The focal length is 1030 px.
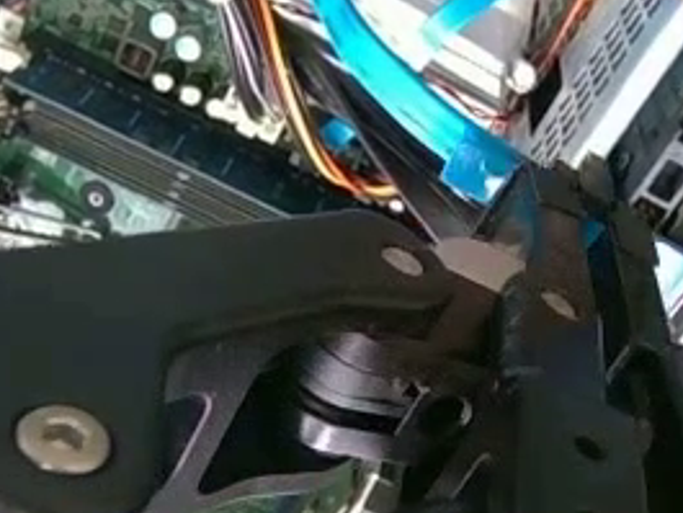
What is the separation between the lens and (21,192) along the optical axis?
1.210 ft

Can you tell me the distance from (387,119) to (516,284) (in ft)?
0.551

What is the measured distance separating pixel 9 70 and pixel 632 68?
0.204 metres

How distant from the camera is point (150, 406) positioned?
0.263ft

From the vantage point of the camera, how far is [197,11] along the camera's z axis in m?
0.326

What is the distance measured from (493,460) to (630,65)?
0.403ft

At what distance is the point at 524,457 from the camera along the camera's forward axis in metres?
0.084

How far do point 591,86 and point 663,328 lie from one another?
0.327 ft

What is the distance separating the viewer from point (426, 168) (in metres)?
0.278

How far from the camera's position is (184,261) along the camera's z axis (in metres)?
0.098

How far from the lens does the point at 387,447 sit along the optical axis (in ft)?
0.356

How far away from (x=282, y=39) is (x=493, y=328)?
0.586 feet

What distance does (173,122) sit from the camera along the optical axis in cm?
33.1

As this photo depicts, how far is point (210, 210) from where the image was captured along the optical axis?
13.93 inches

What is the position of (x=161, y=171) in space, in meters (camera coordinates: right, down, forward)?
(-0.056, -0.027, 0.337)

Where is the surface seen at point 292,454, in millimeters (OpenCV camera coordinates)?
(-5, 20, 107)

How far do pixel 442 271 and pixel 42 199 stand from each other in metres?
0.278

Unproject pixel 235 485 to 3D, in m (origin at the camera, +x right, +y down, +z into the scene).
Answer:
(-0.010, 0.023, 0.104)
